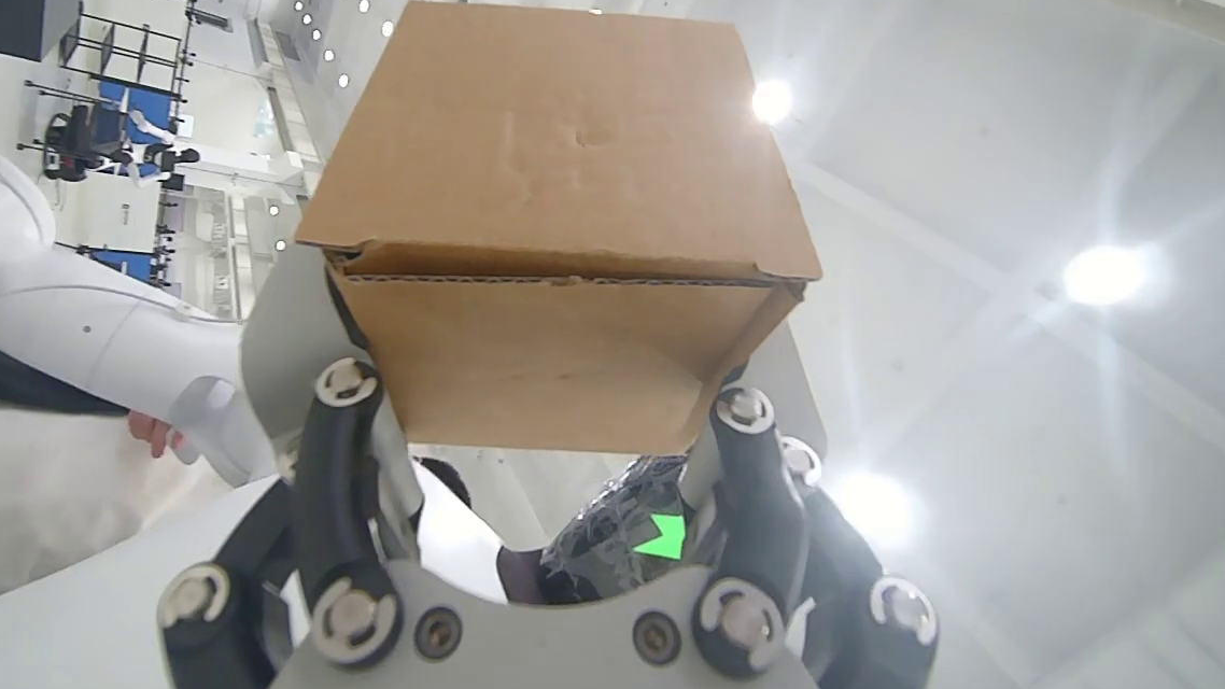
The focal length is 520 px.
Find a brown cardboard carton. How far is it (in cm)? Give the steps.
Location: (555, 220)
Edges: (306, 212), (813, 249)
Size in the image = sqrt((813 - 306)^2 + (249 - 212)^2) = 508 px
True size ≈ 8.1 cm
Distance from the camera = focal length * true size / size in the image = 520 * 8.1 / 508 = 8.3 cm
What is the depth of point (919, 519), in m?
3.862
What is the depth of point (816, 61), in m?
4.605
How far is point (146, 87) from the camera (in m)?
5.087
